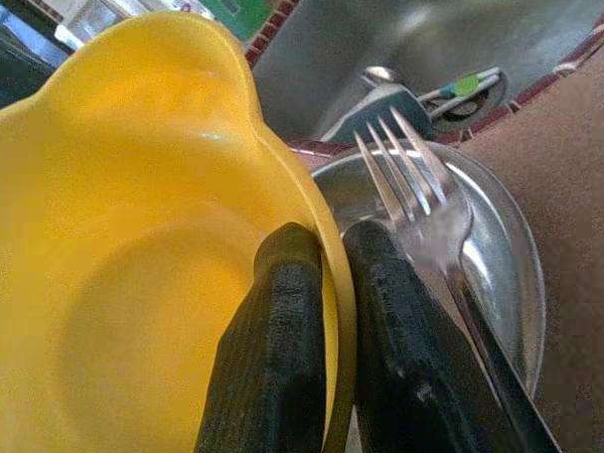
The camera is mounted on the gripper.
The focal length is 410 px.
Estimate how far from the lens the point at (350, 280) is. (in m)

0.074 m

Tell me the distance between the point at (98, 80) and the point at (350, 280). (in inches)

3.8 in

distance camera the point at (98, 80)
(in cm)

11.7 cm

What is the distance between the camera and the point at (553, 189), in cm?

13.2 cm

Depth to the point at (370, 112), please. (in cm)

39.4 cm

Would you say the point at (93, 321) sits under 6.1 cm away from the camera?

No

